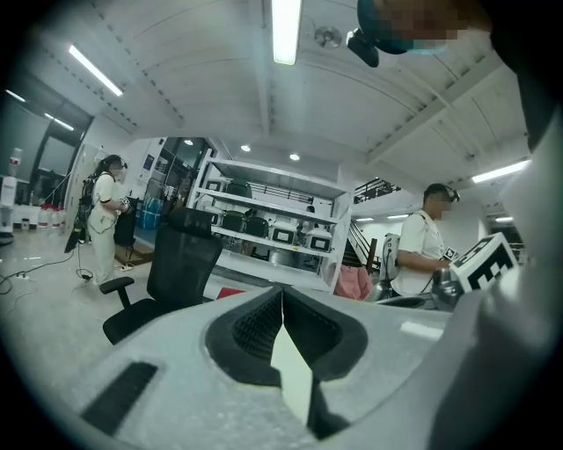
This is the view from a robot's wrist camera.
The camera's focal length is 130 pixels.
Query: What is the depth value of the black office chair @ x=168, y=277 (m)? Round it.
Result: 0.69 m or so.
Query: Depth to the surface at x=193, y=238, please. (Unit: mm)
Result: Depth: 788 mm.
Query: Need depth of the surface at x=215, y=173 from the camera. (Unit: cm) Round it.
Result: The camera is 602 cm from the surface at x=215, y=173.
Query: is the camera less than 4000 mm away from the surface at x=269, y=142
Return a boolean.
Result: True
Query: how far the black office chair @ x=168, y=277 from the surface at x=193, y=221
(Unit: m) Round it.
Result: Around 0.43 m.
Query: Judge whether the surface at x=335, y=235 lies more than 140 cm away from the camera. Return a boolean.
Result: True
